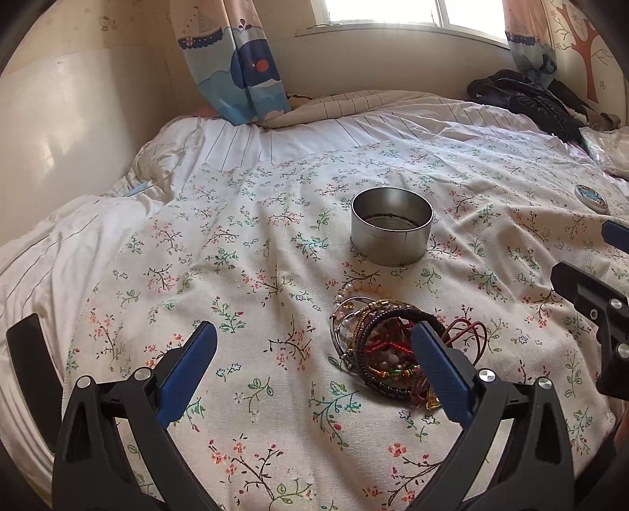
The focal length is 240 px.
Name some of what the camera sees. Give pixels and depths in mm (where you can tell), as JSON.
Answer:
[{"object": "flowered bedspread", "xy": [244, 275], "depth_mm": 288}, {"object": "round metal tin", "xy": [391, 230]}]

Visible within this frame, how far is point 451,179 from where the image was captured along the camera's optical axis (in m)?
0.342

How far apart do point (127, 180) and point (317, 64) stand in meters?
0.908

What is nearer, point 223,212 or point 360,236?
point 360,236

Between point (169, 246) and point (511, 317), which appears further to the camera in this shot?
point (169, 246)

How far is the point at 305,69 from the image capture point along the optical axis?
855 mm

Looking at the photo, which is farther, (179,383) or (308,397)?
(308,397)

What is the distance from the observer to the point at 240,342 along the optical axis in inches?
8.68

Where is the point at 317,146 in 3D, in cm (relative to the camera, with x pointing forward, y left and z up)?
(63.1, -1.4, 30.6)

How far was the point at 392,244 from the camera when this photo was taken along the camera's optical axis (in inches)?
9.69

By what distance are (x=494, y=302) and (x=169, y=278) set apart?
0.396m

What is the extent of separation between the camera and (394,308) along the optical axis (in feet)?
0.590

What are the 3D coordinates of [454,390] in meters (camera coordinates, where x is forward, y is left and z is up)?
(0.064, -0.049, -0.047)

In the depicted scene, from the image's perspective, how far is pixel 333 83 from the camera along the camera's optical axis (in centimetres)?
89.1

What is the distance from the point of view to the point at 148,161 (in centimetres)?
59.8

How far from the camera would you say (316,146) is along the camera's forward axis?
633 millimetres

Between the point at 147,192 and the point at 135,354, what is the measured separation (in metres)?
0.508

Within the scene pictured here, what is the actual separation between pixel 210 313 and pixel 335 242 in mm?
172
